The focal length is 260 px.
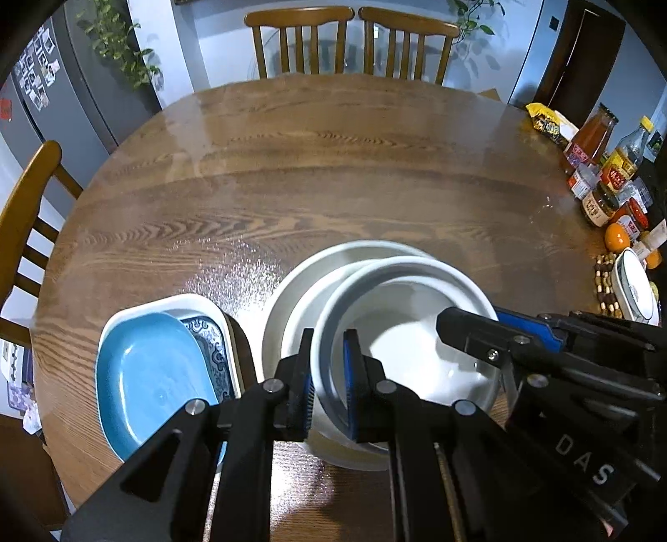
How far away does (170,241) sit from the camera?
23.6 centimetres

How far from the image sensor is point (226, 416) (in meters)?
0.066

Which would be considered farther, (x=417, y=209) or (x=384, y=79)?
(x=384, y=79)

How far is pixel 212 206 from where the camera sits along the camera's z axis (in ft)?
0.840

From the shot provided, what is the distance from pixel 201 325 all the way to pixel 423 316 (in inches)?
6.67

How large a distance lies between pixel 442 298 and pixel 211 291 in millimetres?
189

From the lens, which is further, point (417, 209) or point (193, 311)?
point (417, 209)

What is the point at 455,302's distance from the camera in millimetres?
114

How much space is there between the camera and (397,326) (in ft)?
0.428

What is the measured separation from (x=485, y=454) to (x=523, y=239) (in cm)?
29.2

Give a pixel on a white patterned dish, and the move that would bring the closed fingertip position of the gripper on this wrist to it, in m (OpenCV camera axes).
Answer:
[209, 329], offset (-0.102, 0.011, 0.056)

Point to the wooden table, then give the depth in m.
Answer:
(334, 175), 0.277 m

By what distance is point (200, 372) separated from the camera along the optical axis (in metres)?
0.163

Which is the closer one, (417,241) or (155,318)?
(155,318)

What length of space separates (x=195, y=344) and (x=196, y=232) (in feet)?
0.442

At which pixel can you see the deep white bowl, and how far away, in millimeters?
[416,345], 128 millimeters

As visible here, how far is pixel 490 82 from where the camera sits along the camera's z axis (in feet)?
3.123

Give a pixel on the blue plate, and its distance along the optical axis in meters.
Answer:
[154, 375], 0.163 meters

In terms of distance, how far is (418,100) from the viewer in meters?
0.379

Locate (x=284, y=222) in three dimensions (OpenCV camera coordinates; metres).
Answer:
(-0.050, -0.049, 0.245)

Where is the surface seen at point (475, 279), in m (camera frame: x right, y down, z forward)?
(0.136, 0.006, 0.222)

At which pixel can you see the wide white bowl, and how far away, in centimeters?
(292,300), 15.3 centimeters
